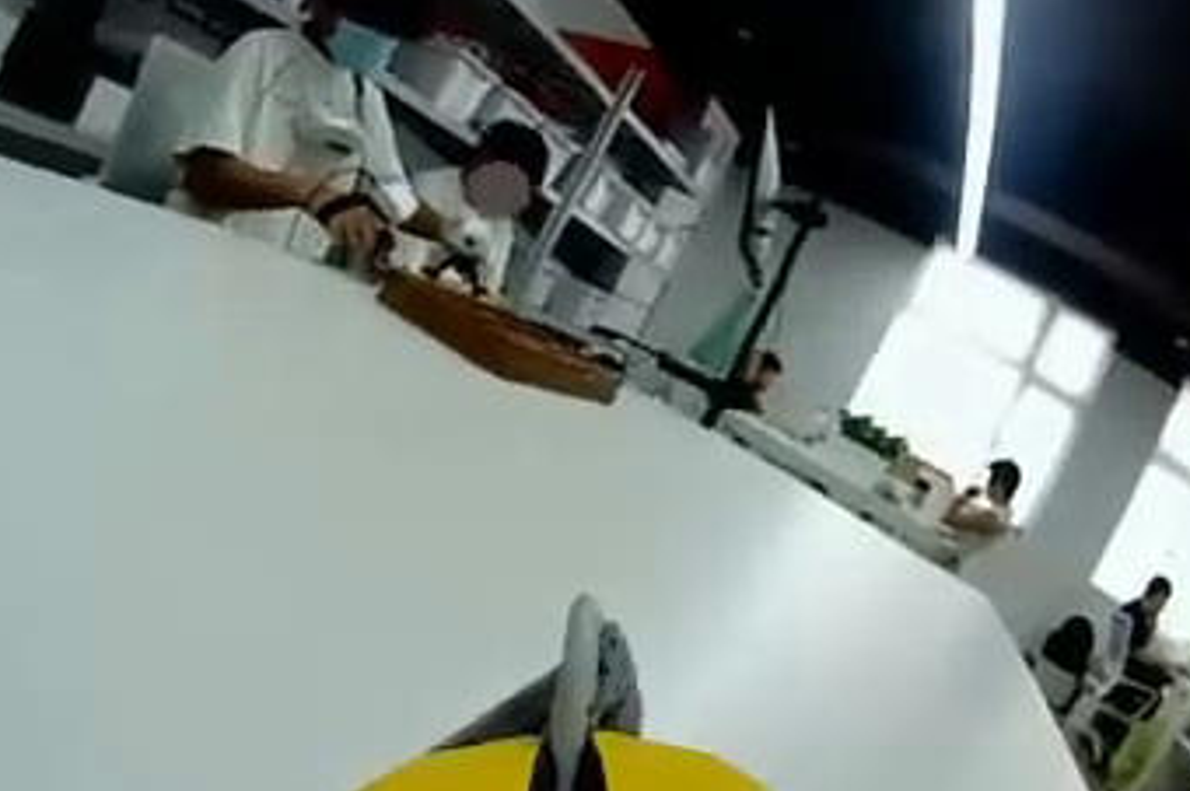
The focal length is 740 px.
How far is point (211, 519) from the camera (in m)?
0.258
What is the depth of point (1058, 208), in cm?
377.3
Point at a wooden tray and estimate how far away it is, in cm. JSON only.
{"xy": [491, 337], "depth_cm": 92.8}
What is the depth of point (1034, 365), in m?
4.801
